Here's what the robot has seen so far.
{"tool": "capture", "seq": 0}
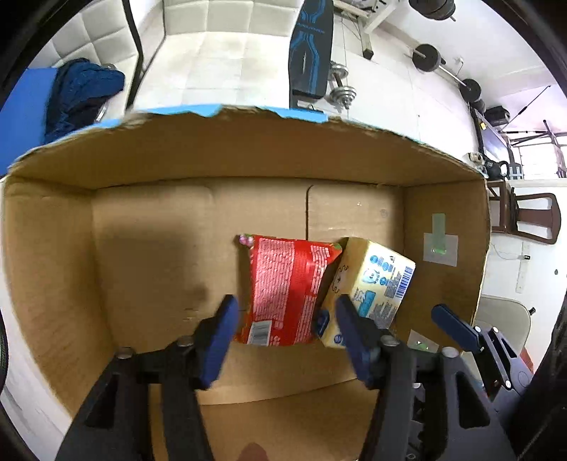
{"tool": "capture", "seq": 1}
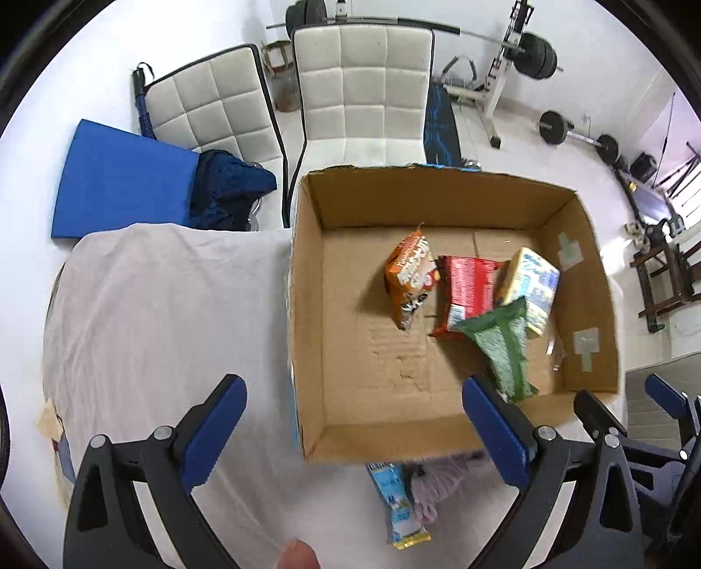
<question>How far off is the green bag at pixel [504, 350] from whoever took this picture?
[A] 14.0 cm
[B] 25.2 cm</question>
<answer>[B] 25.2 cm</answer>
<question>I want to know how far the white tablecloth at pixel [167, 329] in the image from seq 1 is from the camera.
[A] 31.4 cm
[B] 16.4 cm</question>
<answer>[A] 31.4 cm</answer>
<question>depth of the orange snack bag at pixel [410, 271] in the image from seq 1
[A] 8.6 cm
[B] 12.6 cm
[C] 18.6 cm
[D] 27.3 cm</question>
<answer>[D] 27.3 cm</answer>
